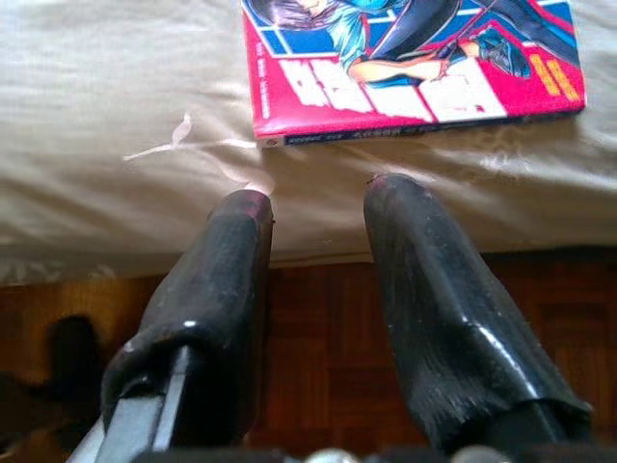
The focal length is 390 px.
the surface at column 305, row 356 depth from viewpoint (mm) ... 914
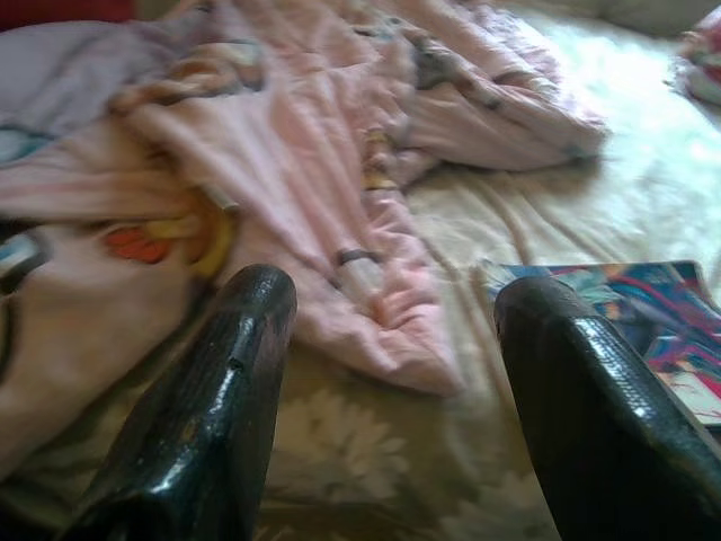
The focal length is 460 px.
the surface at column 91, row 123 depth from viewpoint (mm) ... 398
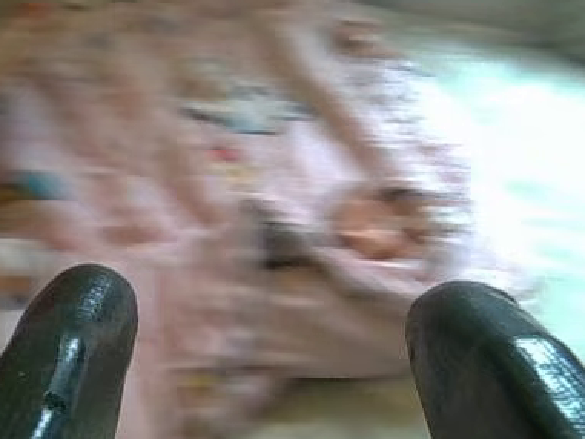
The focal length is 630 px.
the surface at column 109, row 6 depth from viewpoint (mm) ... 1067
